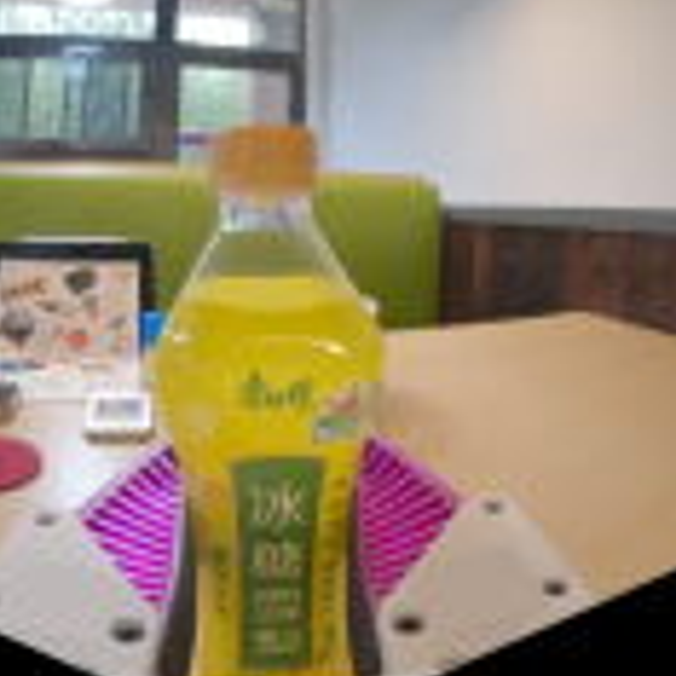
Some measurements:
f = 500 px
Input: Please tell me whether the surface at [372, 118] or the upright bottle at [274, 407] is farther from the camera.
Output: the surface at [372, 118]
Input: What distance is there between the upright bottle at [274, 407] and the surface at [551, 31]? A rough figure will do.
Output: 1.6 m
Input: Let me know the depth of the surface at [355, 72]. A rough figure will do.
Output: 2.5 m
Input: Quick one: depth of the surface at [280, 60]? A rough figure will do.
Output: 2.9 m
